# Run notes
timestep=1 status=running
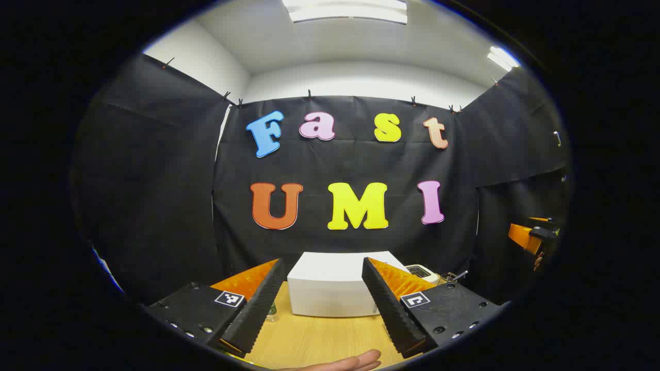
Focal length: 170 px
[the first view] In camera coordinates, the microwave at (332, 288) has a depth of 40.2 cm.
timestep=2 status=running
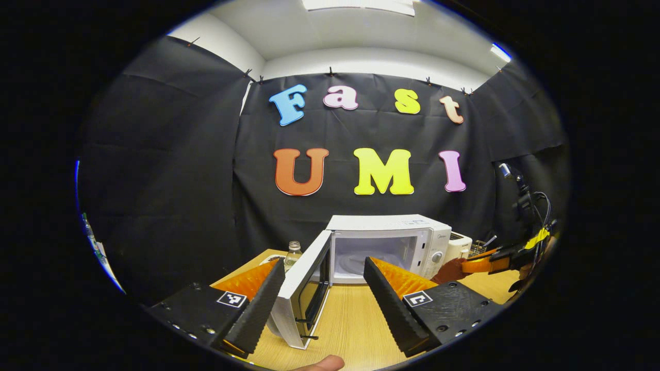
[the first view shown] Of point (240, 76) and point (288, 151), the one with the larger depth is point (240, 76).
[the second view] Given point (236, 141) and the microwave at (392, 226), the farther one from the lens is point (236, 141).
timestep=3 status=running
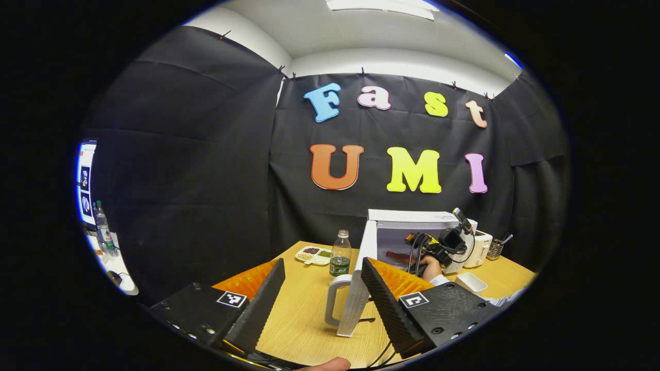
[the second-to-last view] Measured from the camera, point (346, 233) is 43.0 cm away.
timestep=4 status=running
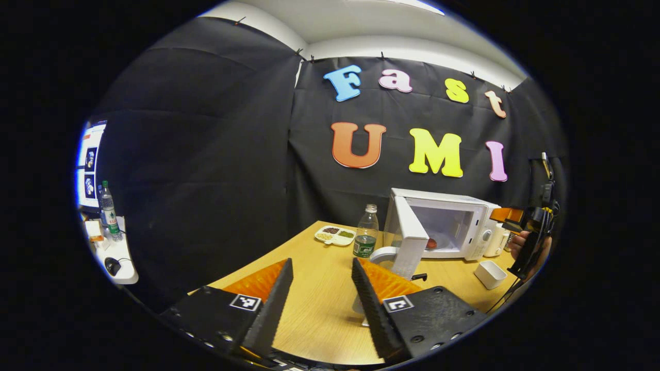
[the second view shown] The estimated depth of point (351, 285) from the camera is 45.4 cm.
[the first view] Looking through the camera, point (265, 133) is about 93.7 cm away.
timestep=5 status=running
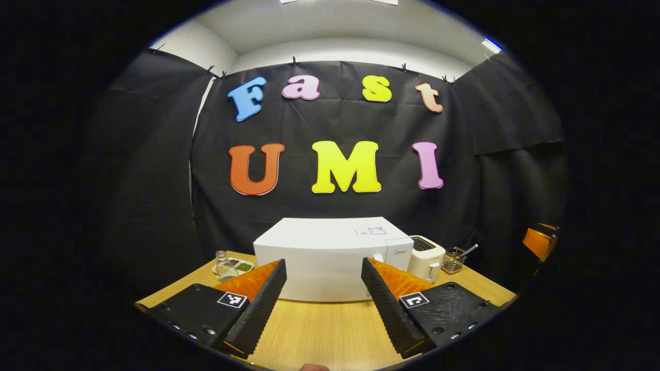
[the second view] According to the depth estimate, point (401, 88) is 86.6 cm from the camera.
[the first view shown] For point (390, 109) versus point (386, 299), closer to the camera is point (386, 299).
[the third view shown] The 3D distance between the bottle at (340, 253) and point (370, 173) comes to 59.1 cm.
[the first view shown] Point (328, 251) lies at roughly 83.3 cm from the camera.
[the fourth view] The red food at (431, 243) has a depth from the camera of 45.5 cm.
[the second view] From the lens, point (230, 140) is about 78.8 cm away.
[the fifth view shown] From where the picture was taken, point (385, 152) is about 78.7 cm away.
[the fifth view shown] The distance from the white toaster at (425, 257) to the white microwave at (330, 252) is 28.5 cm.
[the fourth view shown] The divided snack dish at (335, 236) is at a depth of 61.3 cm.
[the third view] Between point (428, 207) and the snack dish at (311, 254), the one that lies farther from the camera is point (428, 207).
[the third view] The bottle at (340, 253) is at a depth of 41.7 cm.
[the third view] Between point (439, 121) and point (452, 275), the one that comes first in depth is point (452, 275).
